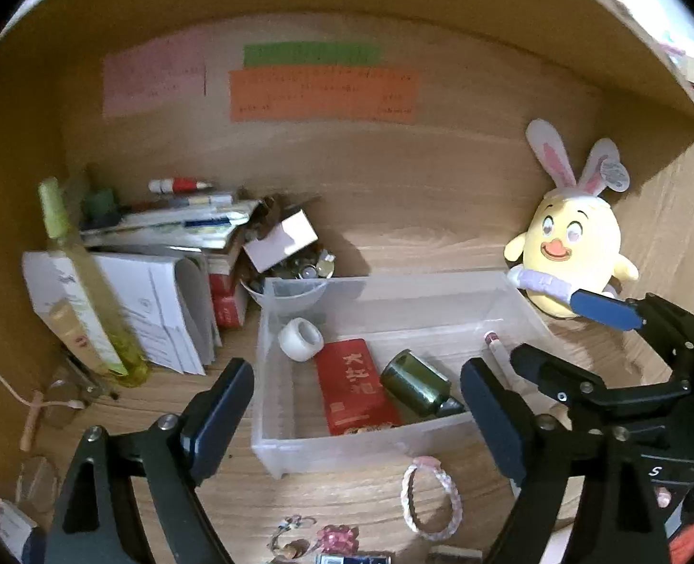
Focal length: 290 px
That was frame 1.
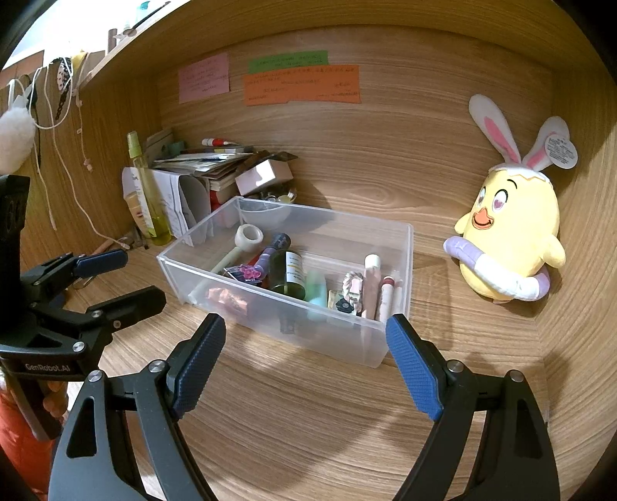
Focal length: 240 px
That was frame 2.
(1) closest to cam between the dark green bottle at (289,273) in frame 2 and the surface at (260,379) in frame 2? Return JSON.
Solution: {"value": "surface at (260,379) in frame 2"}
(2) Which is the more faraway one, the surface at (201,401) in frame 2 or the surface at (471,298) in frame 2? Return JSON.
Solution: {"value": "surface at (471,298) in frame 2"}
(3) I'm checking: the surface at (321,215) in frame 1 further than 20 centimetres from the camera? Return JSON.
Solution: {"value": true}
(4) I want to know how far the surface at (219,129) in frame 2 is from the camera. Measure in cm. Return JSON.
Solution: {"value_cm": 41.1}
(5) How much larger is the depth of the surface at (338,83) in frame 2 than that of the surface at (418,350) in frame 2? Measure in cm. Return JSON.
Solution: {"value_cm": 20.9}
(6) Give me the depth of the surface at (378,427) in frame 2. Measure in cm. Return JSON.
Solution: {"value_cm": 15.6}
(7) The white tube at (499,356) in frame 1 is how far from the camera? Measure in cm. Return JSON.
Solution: {"value_cm": 28.3}
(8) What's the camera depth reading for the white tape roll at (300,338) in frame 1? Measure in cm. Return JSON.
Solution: {"value_cm": 26.1}
